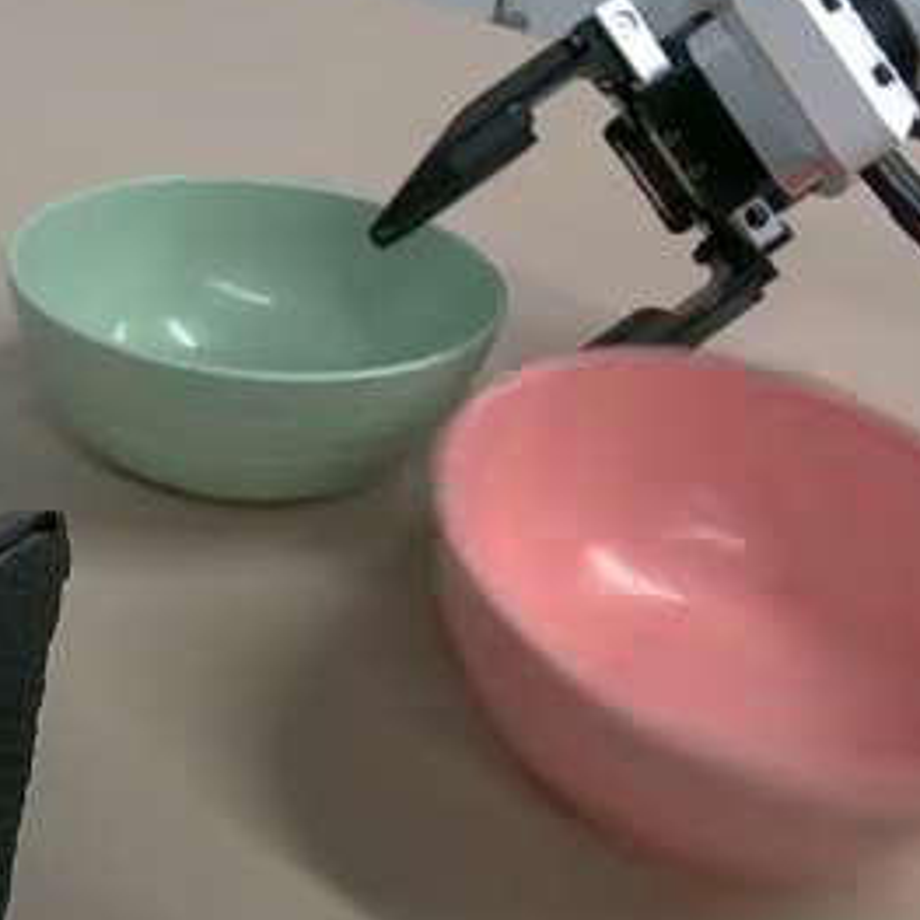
The span of the green bowl from edge to edge is 11.7 cm.
From where the picture was taken, the green bowl is about 42.6 cm away.
